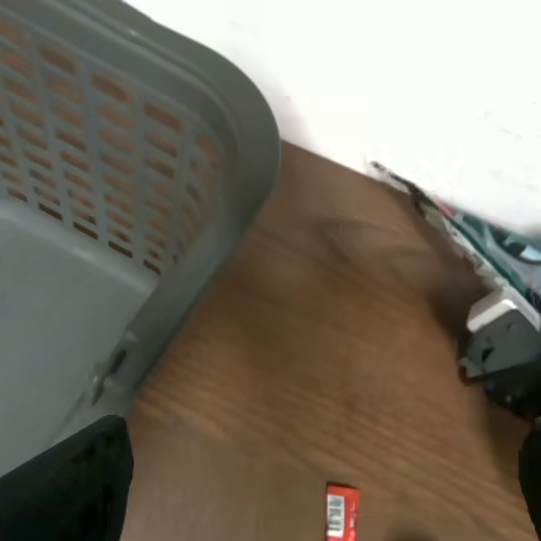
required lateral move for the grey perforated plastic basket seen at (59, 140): left
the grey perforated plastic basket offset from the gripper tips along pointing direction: 30.7 cm
